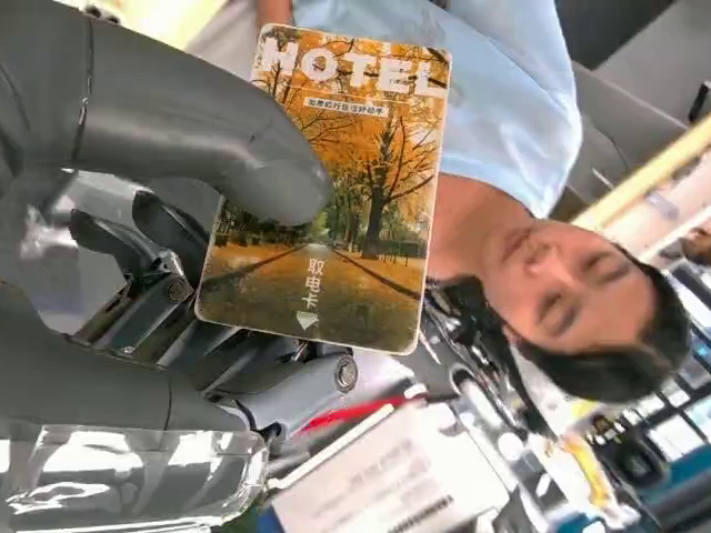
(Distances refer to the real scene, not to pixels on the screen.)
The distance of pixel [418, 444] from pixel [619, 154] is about 392cm.
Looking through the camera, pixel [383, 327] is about 12cm away.
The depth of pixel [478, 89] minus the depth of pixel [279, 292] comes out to 56cm.
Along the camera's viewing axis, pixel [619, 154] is 240cm out.
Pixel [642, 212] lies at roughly 251cm from the camera.
